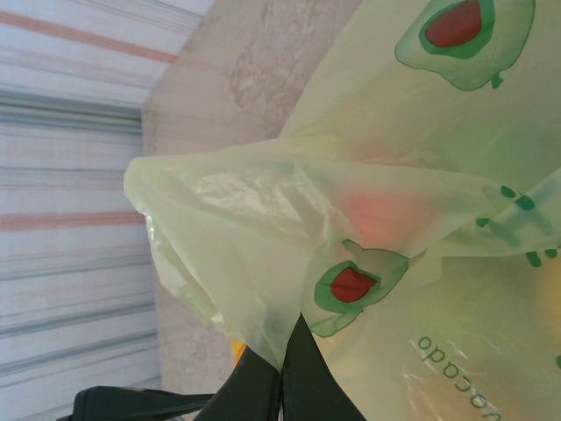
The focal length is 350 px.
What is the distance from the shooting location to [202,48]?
55.6 cm

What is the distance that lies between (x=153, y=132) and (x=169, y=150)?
112 millimetres

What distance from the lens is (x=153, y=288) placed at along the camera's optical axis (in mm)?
874

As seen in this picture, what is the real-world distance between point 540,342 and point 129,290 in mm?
847

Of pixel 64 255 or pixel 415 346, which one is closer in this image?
pixel 415 346

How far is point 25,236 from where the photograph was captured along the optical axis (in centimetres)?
73.7

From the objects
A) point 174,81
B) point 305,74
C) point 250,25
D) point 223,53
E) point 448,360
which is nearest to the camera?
point 448,360

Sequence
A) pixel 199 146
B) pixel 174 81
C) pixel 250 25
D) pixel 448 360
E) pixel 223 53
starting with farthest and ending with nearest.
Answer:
1. pixel 174 81
2. pixel 199 146
3. pixel 223 53
4. pixel 250 25
5. pixel 448 360

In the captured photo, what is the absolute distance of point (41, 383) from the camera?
28.44 inches

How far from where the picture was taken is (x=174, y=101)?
668 millimetres

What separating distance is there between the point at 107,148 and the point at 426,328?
0.86 meters

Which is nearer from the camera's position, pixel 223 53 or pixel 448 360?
pixel 448 360

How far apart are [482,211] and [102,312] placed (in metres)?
0.85

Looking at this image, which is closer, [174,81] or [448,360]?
[448,360]

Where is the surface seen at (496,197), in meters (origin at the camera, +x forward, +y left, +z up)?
(0.172, -0.110, 0.005)

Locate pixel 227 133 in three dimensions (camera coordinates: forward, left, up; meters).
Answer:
(0.499, 0.074, 0.108)

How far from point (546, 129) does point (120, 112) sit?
883mm

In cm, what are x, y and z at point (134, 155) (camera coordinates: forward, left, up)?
(88.9, 37.2, 13.6)

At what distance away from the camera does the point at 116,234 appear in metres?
0.84

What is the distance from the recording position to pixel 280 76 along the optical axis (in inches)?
15.39

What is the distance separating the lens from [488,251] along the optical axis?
0.18 meters

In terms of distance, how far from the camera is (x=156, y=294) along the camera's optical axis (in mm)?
811

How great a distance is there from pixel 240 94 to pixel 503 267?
14.92 inches
